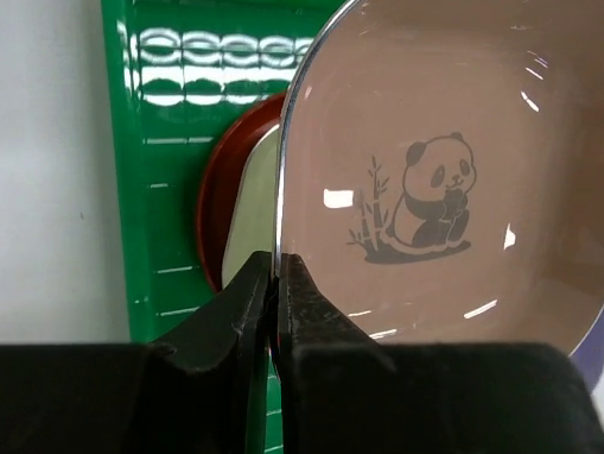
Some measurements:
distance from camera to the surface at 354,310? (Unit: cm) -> 16.8 cm
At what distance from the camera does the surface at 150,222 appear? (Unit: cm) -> 27.8 cm
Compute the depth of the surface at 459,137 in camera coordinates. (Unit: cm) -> 16.0 cm
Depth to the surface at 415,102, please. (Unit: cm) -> 14.8 cm
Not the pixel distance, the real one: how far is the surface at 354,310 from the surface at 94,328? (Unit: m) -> 0.182 m
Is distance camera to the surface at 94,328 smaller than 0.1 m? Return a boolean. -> false
